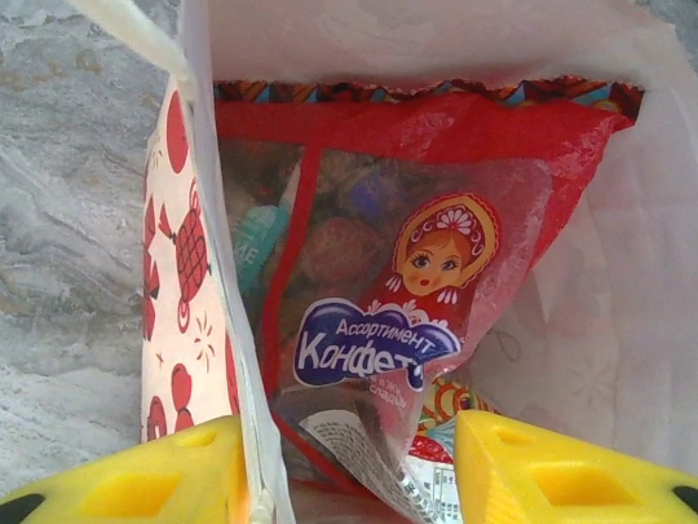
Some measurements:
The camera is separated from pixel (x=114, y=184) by 12.3 inches.
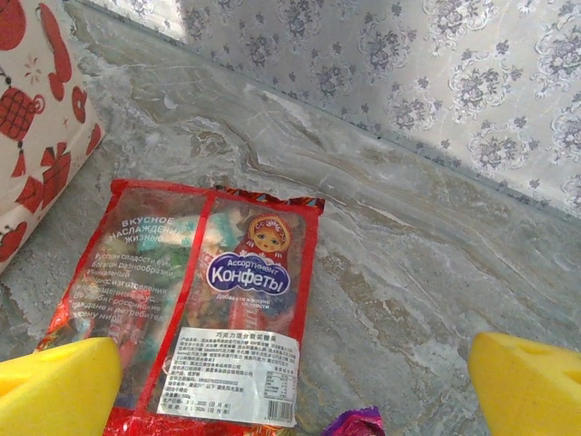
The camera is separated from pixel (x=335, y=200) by 15.9 inches.
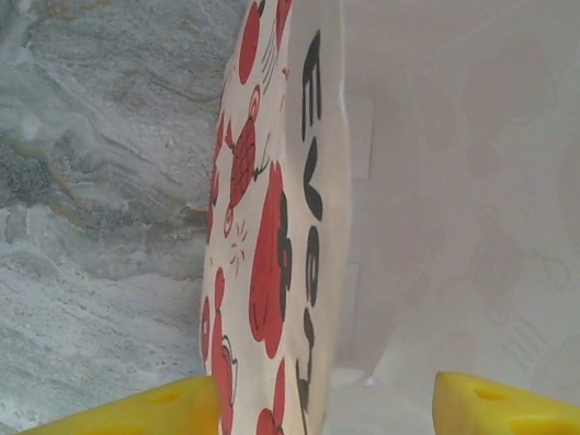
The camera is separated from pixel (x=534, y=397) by 2.8 inches.
